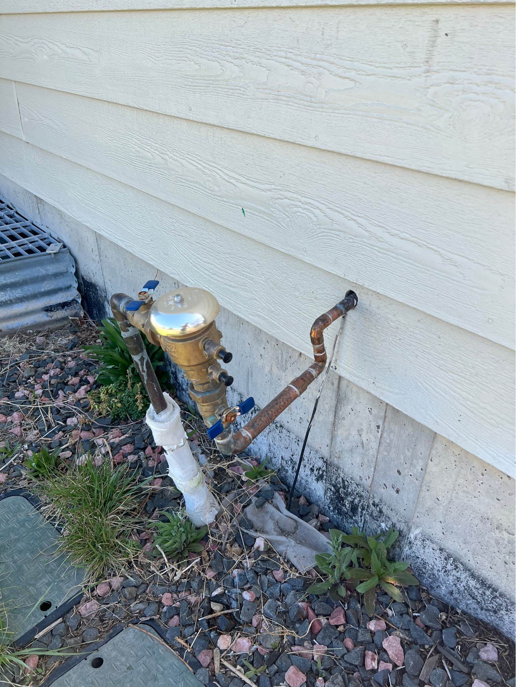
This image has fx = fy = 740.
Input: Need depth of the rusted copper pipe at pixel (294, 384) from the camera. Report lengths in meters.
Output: Around 0.947 meters.
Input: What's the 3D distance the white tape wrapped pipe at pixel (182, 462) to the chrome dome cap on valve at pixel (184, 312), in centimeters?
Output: 36.9 centimeters or so.
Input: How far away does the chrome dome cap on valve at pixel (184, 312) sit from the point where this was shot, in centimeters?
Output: Estimated at 84.0 centimeters.
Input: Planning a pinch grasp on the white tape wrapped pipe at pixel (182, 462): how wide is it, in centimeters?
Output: Approximately 4.2 centimeters.
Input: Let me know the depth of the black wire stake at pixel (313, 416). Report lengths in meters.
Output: The black wire stake at pixel (313, 416) sits about 1.109 meters away.
